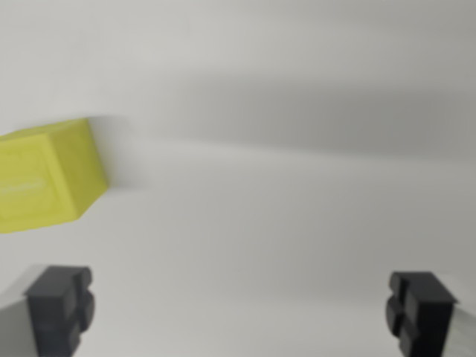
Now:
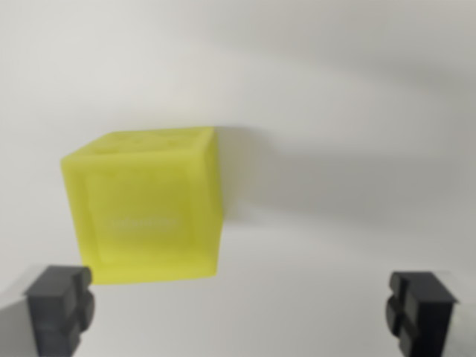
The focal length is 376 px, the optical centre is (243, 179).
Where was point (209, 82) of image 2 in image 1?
[76, 85]
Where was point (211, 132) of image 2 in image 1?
[80, 122]
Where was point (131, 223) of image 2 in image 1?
[12, 189]
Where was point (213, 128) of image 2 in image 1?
[85, 118]
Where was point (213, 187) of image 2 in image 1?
[76, 160]
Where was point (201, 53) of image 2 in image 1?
[66, 65]
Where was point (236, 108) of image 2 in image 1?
[99, 102]
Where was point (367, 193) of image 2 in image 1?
[210, 155]
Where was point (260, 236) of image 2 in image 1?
[139, 196]
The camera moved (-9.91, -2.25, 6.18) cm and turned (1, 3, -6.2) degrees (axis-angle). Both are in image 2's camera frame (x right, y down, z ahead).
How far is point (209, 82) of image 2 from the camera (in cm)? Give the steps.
Same point in image 1: (76, 85)
Lens distortion: small
Without the rotation = (76, 85) rotated by (-1, -3, 6.2) degrees = (64, 71)
Shift in x = 64 - 209 = -145 px
Pixels from centre = 64 - 243 = -179 px
Depth = (focal length · move right - pixels from centre · move ahead) / shift = (376 · (-9.91) - (-179) · 6.18) / (-145) = (-3726.16 - (-1106.22)) / (-145) = -2619.94 / (-145) = 18.1 cm
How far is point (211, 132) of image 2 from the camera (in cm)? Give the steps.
Same point in image 1: (80, 122)
Lens distortion: small
Without the rotation = (80, 122) rotated by (-1, -3, 6.2) degrees = (64, 109)
Shift in x = 64 - 211 = -147 px
Pixels from centre = 64 - 243 = -179 px
Depth = (focal length · move right - pixels from centre · move ahead) / shift = (376 · (-9.91) - (-179) · 6.18) / (-147) = (-3726.16 - (-1106.22)) / (-147) = -2619.94 / (-147) = 17.8 cm
